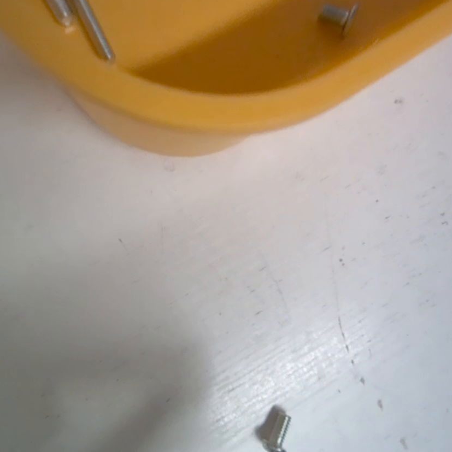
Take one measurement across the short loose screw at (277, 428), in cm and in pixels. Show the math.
Actual size ≈ 1.4 cm
Opposite edges: (264, 447), (287, 414)
Apparent size = sqrt((287 - 264)^2 + (447 - 414)^2) = 40 px
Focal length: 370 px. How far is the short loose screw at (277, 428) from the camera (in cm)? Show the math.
Depth = focal length * actual size / apparent size = 370 * 1.4 / 40 = 12.9 cm
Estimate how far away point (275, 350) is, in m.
0.135
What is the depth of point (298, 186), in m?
0.136
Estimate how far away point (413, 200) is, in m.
0.145
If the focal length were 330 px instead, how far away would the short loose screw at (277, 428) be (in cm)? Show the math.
Depth = focal length * actual size / apparent size = 330 * 1.4 / 40 = 11.5 cm
